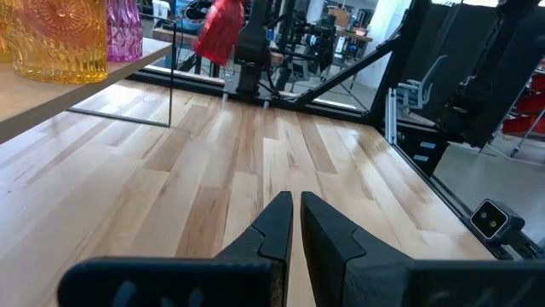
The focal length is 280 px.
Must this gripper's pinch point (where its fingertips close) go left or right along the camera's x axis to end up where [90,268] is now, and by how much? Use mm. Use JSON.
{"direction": "left", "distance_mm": 33}

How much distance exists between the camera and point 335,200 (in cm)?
40.6

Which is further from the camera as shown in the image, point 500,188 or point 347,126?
point 500,188

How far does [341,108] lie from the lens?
794 millimetres

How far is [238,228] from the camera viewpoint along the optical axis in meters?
0.32

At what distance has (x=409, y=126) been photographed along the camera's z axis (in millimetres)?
788

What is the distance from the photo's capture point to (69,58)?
0.20 metres

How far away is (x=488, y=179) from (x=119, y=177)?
3.79m

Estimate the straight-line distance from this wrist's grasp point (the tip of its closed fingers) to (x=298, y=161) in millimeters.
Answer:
385

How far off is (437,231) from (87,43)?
0.46 metres

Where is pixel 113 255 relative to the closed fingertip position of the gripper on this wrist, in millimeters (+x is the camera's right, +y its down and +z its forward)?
(-157, 72, 141)

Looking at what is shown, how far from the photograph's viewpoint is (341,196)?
16.60 inches

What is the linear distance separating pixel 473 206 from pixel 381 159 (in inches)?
96.33

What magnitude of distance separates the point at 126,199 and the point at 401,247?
33.9cm

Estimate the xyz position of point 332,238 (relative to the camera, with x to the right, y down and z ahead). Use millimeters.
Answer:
(14, 20, 68)

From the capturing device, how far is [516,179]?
10.687ft

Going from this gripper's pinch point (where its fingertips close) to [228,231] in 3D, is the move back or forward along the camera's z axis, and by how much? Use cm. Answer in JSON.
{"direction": "forward", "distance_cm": 19.8}

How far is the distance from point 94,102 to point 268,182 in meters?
0.39

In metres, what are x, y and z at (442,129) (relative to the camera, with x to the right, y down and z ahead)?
(0.505, -0.081, 0.823)

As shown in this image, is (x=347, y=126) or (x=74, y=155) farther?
(x=347, y=126)

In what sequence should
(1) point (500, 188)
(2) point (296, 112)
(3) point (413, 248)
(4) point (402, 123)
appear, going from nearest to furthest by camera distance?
(3) point (413, 248) → (2) point (296, 112) → (4) point (402, 123) → (1) point (500, 188)

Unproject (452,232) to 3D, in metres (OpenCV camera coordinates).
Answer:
(0.260, 0.111, 0.399)

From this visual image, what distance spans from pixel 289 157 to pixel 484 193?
3.08 m

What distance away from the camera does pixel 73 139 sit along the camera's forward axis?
15.83 inches

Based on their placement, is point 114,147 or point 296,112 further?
point 296,112

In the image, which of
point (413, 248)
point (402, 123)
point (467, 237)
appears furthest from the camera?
point (402, 123)

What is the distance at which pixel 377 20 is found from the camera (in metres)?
4.46
